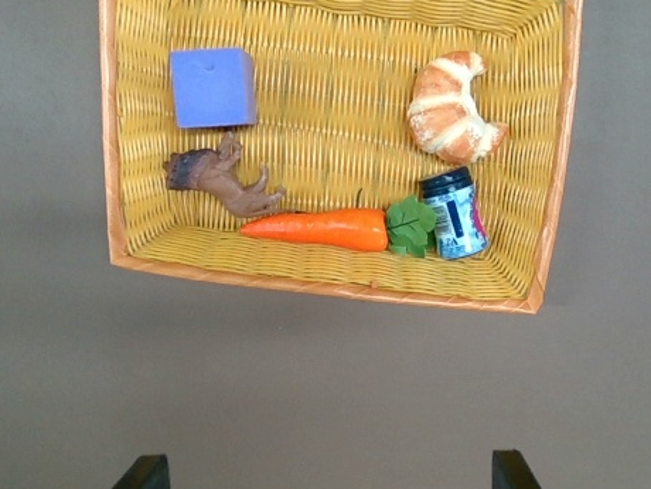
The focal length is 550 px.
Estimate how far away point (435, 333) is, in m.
0.561
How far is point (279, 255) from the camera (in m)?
0.511
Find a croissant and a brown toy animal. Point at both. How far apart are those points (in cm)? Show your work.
Croissant: at (453, 105), depth ≈ 47.3 cm
Brown toy animal: at (218, 177), depth ≈ 50.1 cm
Difference across the image ≈ 21.9 cm
Depth difference = 50.1 - 47.3 = 2.8 cm
Straight-line distance = sqrt(difference across the image^2 + depth difference^2) = sqrt(21.9^2 + 2.8^2) = 22.1 cm
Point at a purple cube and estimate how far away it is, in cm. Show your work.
Position in the image: (212, 88)
Edges: (172, 90), (253, 85)
Span in pixels = sqrt((253 - 172)^2 + (90 - 85)^2) = 81 px
Real span ≈ 6.6 cm
Depth = focal length * real span / span in pixels = 550 * 6.6 / 81 = 44.8 cm
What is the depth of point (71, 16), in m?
0.502
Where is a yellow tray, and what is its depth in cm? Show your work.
Position in the image: (338, 3)
Edges: (102, 93), (569, 149)
Span in pixels = sqrt((569 - 102)^2 + (149 - 93)^2) = 470 px
Real span ≈ 39.2 cm
Depth = focal length * real span / span in pixels = 550 * 39.2 / 470 = 45.9 cm
